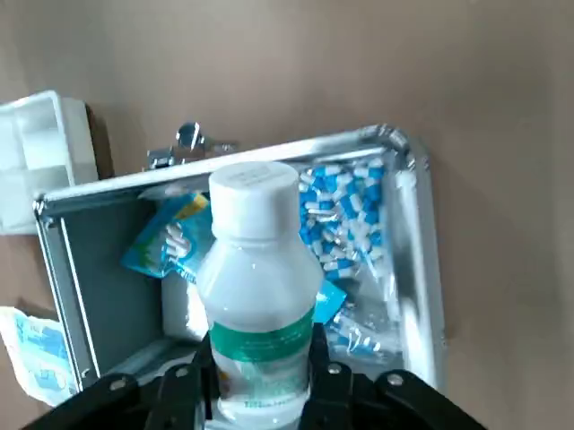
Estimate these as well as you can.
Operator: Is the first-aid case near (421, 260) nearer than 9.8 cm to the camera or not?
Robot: no
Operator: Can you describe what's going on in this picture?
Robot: A black gripper is at a white bottle with a green band, in front of an open metal-edged case on a brown surface. Inside the case are plastic packets, including a clear one full of blue and white capsules. A white plastic container and another packet lie to the left of the case.
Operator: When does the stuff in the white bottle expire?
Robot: I can't tell the expiry date from this photo.
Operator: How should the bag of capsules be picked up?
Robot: Gently, without tearing the plastic.
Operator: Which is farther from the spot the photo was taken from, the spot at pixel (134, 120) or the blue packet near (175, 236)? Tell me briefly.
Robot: Probably the spot at pixel (134, 120).
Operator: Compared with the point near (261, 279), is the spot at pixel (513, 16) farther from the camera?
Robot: yes
